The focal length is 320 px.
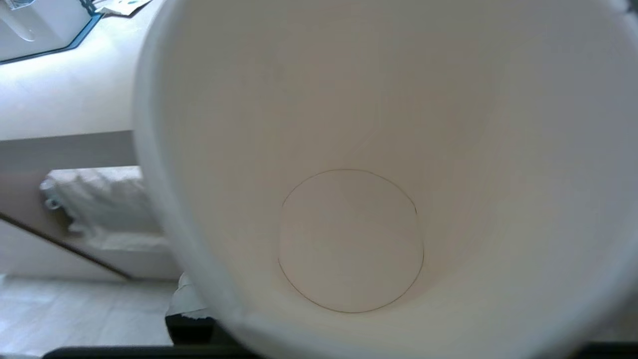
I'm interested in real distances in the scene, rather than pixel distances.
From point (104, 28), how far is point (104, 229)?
62.1cm

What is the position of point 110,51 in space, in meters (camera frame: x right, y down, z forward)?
(-0.468, -0.284, 0.712)

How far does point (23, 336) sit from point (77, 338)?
0.946 feet

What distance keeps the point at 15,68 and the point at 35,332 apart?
48.70 inches

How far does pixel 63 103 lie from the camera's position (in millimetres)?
619

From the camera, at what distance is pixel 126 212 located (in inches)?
39.38

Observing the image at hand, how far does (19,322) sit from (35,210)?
83.2 centimetres

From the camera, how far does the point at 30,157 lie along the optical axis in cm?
62.4

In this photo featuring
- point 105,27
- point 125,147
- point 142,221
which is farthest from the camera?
point 142,221

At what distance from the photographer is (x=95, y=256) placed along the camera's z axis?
117.7 centimetres

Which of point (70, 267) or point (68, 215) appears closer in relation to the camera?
point (68, 215)

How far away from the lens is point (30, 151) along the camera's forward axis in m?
0.60

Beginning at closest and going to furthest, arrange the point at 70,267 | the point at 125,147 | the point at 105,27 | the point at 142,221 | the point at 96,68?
the point at 125,147, the point at 96,68, the point at 105,27, the point at 142,221, the point at 70,267

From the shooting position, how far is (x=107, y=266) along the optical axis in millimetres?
1259

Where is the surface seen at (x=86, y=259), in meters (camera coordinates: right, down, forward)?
(-0.865, 0.295, 1.183)

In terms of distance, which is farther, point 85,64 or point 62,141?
point 85,64

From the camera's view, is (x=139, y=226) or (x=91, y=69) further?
(x=139, y=226)

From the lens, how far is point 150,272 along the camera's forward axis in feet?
4.23

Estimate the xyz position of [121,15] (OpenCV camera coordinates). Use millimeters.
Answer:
(-507, -418, 816)

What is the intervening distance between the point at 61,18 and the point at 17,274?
1.48 meters

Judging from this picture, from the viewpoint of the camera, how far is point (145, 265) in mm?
1197

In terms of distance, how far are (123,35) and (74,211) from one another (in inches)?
24.71

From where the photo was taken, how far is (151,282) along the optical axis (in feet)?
4.55
